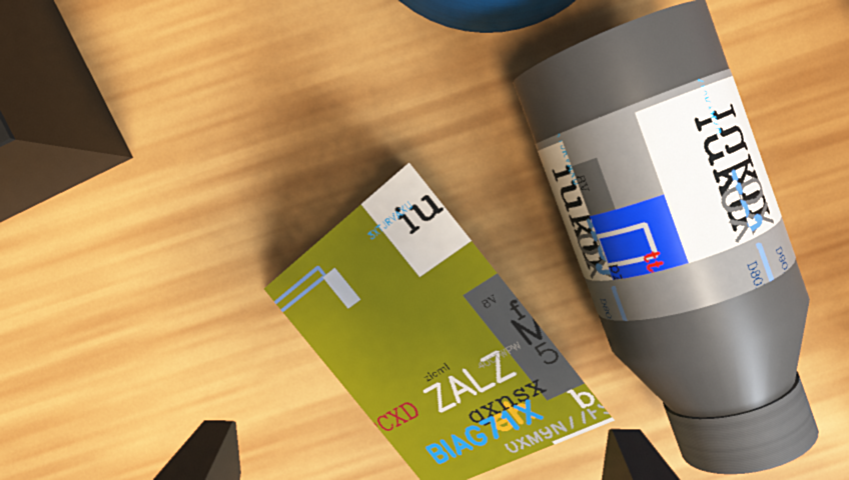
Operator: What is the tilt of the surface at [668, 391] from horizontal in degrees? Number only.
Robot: 65
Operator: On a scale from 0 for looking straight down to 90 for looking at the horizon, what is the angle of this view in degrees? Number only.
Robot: 3
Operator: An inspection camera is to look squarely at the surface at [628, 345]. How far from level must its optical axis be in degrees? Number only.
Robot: 23
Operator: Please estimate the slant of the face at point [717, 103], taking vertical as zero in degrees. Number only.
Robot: 63
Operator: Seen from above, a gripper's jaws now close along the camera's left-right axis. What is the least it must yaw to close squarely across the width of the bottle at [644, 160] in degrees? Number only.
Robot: 16
